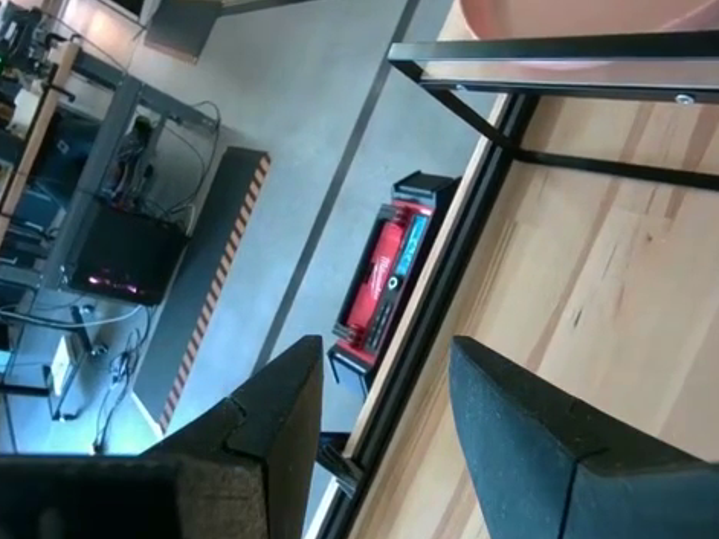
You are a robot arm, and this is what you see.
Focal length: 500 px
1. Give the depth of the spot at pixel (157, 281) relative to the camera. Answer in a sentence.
It's 9.3 feet away.
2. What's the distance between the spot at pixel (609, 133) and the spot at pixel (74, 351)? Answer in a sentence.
I get 11.9 feet.
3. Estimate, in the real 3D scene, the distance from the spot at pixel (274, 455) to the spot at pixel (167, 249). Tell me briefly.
Around 9.8 feet, point to point.
